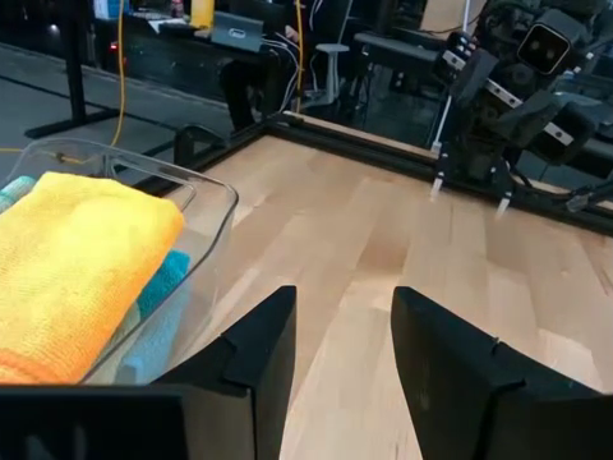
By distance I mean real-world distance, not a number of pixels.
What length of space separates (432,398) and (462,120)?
63.6cm

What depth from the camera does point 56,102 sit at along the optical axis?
3.047 m

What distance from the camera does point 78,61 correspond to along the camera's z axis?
2645 mm

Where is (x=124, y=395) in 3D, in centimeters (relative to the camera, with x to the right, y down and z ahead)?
(-1.5, 1.4, 3.5)

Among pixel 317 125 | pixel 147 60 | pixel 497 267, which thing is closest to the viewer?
pixel 497 267

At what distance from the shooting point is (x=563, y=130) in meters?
0.448

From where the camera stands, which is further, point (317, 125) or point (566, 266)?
point (317, 125)

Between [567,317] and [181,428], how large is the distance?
49.0 cm

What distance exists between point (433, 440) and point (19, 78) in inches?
165.53

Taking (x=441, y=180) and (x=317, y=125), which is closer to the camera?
(x=441, y=180)

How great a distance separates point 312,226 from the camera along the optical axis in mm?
492

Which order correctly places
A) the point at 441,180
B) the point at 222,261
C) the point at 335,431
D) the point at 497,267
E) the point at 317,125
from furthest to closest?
the point at 317,125
the point at 441,180
the point at 497,267
the point at 222,261
the point at 335,431

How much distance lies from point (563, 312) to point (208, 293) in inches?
14.45

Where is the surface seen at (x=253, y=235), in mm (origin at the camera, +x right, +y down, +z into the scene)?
(-58, 6, 452)

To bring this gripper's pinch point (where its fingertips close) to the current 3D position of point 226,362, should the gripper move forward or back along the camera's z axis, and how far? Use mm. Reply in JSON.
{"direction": "back", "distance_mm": 45}

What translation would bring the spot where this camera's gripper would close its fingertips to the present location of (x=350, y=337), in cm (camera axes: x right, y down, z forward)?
(2.6, 7.0, 23.5)

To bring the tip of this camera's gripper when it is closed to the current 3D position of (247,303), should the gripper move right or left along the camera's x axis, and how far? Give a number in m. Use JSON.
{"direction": "left", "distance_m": 0.062}

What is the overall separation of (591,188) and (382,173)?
315 mm

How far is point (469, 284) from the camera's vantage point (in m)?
0.446

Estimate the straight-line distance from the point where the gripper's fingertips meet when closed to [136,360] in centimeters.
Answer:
17.5

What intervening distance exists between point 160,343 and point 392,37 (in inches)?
41.90

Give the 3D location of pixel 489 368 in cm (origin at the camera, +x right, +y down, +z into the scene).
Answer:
(2.8, 2.1, 6.3)

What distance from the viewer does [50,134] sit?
2.586 metres

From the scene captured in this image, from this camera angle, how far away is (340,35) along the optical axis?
230.8 centimetres

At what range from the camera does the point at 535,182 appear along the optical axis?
737 mm

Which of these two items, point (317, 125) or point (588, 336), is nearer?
point (588, 336)

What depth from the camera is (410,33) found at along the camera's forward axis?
1.029 m
